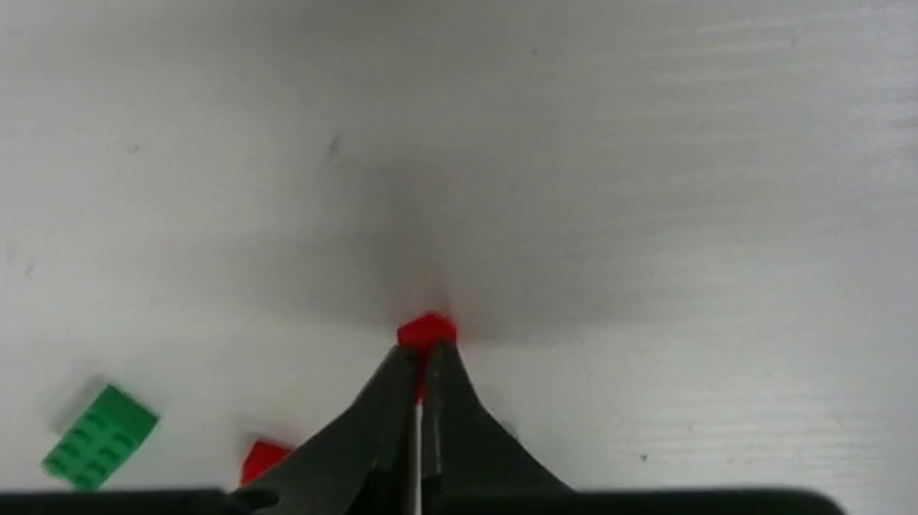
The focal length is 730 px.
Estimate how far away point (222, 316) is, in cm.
16.5
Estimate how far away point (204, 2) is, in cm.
12.8
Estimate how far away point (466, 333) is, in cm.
15.6
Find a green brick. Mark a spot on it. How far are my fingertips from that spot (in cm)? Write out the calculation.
Where the fingertips would meet: at (426, 358), depth ≈ 14.9 cm
Green brick: at (113, 425), depth ≈ 18.0 cm
Ahead = object depth - fingertip depth = 18.0 - 14.9 = 3.1 cm
Right of the fingertips ≈ -7.9 cm
Down from the fingertips ≈ 2.1 cm
Straight-line distance = √(ahead² + right² + down²) = √(3.1² + (-7.9)² + 2.1²) = 8.7 cm
